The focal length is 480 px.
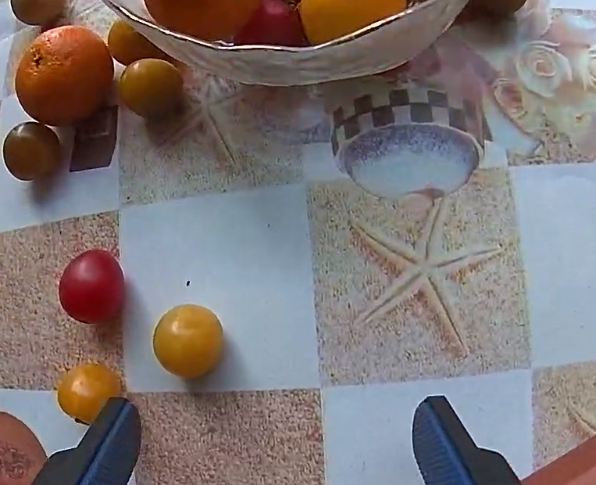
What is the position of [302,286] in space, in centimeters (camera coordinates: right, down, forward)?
(0.1, 1.4, 14.7)

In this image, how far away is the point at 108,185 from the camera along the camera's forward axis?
165mm

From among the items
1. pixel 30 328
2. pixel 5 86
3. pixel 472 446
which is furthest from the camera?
pixel 5 86

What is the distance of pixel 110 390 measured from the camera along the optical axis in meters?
0.139

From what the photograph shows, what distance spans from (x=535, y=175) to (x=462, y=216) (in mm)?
29

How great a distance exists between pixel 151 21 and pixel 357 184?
3.13 inches

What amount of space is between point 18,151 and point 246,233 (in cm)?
9.2

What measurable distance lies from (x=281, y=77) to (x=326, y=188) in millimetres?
39

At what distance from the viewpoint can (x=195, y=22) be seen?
118 mm

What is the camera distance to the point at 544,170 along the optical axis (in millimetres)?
141

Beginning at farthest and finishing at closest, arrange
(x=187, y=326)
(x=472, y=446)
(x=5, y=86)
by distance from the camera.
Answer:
(x=5, y=86) → (x=187, y=326) → (x=472, y=446)

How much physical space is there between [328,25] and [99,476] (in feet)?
0.421

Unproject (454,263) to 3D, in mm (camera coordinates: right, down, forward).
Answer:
(48, 6, 141)

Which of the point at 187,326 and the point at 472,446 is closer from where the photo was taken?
the point at 472,446

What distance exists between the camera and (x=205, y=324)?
5.31 inches

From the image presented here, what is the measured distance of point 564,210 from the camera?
0.453 ft

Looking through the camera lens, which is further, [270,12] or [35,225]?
[35,225]

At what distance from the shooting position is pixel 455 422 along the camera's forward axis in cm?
9.8

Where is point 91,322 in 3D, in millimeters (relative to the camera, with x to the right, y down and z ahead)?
(-67, 25, 145)

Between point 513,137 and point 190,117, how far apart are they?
0.110 m

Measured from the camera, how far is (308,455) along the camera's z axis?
138 millimetres

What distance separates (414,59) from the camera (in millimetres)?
154

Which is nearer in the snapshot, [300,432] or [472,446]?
[472,446]
